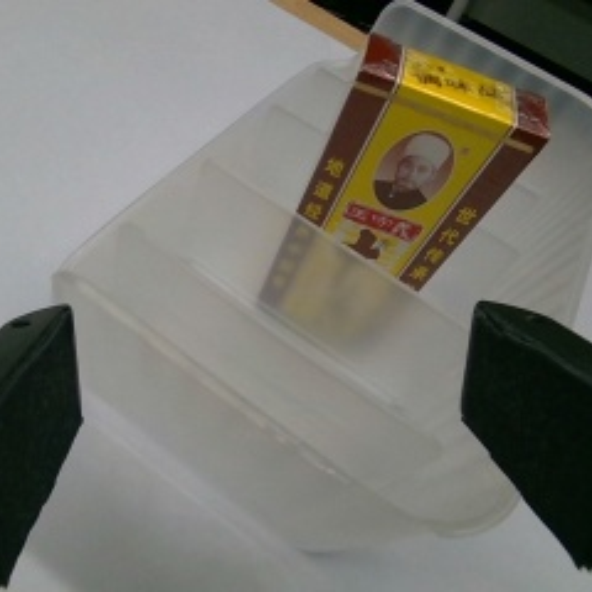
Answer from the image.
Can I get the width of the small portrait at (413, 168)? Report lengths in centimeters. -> Best guess: 2.9cm.
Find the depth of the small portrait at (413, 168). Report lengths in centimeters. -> The small portrait at (413, 168) sits about 17.4cm away.
